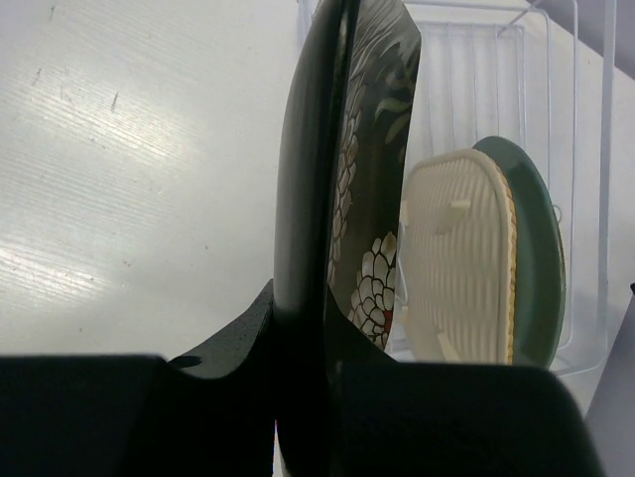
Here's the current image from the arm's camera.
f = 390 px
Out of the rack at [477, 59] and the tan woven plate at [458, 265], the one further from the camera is the rack.
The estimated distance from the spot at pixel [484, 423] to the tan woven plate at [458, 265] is 26.5 cm.
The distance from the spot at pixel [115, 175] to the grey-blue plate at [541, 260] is 36.5 cm.
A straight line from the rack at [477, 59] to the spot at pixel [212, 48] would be 30.4 cm long.
